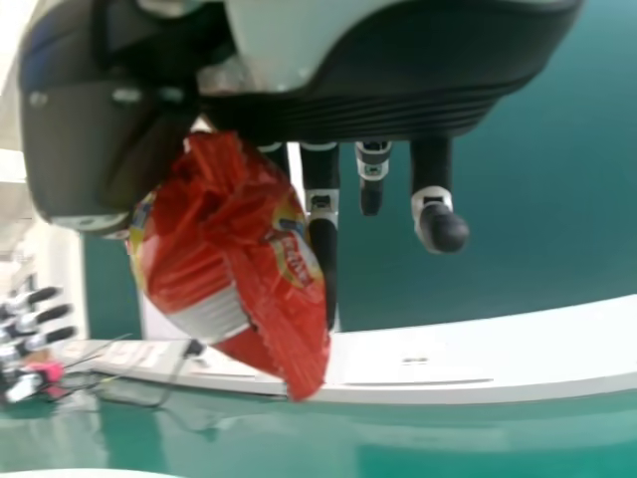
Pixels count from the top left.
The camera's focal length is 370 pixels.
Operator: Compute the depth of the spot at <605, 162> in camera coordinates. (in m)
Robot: The depth is 0.439 meters.
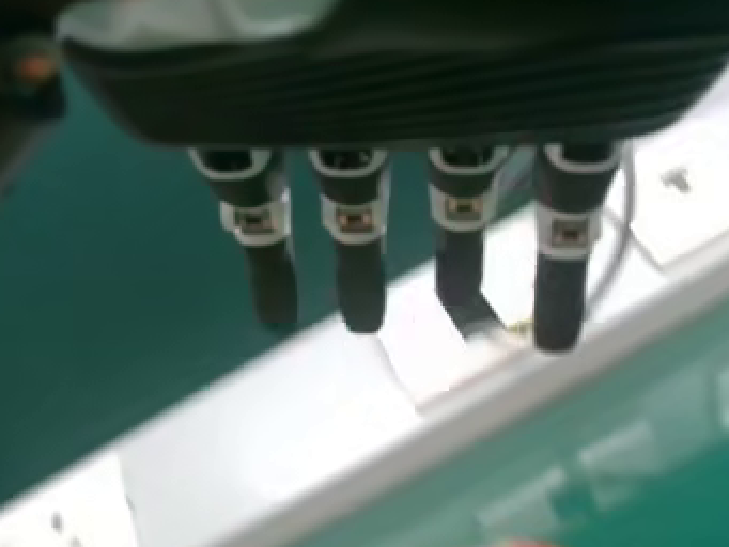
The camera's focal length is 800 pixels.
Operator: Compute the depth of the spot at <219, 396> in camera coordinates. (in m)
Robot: The depth is 0.506 meters.
